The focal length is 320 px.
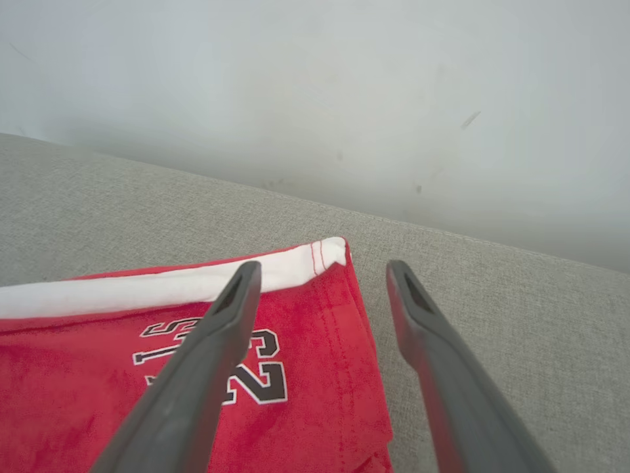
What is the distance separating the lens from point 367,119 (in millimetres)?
283

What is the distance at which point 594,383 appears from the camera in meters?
0.147

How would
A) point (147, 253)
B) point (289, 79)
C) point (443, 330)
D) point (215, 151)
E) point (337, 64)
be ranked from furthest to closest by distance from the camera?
point (215, 151), point (289, 79), point (337, 64), point (147, 253), point (443, 330)

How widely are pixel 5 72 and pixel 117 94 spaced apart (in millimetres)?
224

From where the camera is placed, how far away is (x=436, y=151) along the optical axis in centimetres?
27.7

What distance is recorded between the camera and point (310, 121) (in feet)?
1.020

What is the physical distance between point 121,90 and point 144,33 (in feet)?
0.355

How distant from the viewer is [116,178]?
276mm

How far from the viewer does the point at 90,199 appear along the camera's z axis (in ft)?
0.853

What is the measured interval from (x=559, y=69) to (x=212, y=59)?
0.924 ft

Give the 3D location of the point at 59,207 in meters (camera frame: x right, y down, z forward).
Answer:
(-0.199, -0.022, 0.255)

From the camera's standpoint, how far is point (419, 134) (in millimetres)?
272

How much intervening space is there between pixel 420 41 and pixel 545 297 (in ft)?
0.610

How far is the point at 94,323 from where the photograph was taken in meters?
0.197

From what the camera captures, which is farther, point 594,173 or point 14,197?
point 14,197

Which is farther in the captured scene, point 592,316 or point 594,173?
point 594,173

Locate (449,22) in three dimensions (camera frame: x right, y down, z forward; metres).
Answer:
(0.087, -0.139, 0.201)

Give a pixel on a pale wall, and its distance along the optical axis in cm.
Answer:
(373, 98), 26.5 cm
